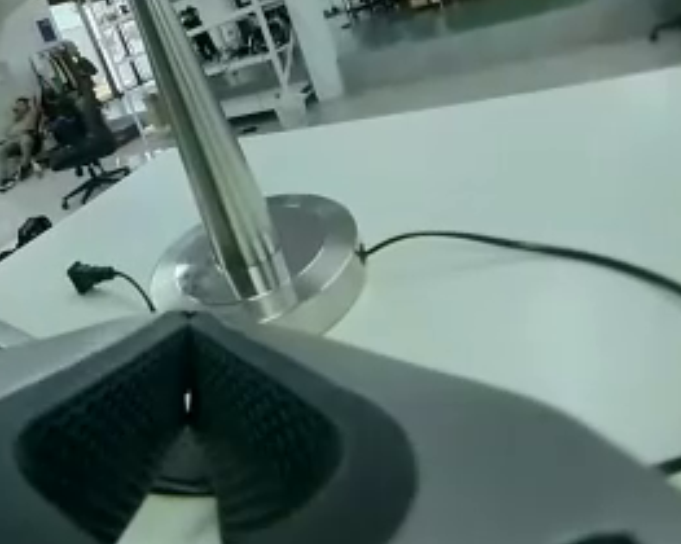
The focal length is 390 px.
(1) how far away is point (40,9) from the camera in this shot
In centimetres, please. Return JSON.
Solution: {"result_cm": 356.3}
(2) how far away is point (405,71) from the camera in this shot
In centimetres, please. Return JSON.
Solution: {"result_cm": 332.5}
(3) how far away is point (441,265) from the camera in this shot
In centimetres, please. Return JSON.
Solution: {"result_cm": 26.4}
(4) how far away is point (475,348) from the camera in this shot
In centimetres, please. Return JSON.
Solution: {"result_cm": 21.3}
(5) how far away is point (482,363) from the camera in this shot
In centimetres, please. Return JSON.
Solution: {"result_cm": 20.5}
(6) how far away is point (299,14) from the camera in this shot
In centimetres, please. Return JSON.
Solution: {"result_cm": 281.2}
